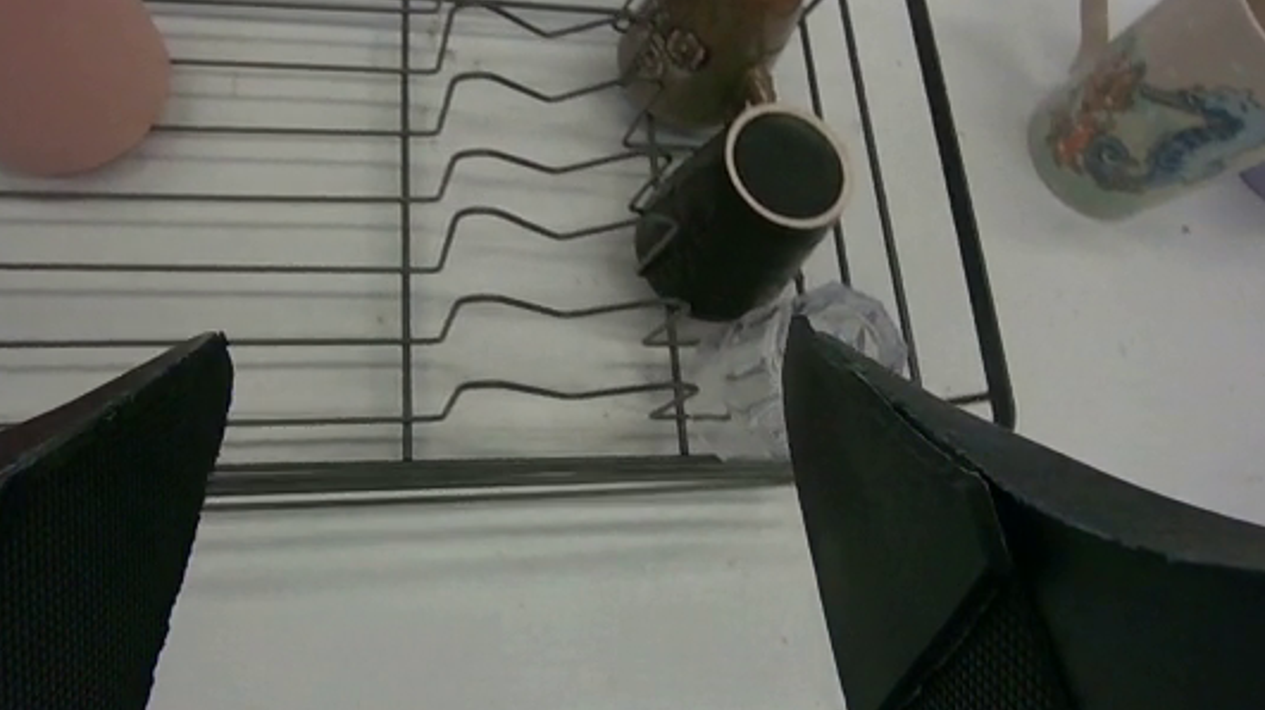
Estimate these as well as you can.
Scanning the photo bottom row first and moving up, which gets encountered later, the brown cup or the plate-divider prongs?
the brown cup
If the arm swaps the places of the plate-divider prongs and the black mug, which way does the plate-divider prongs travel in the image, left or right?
right
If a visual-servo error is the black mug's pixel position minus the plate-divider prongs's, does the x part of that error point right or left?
right
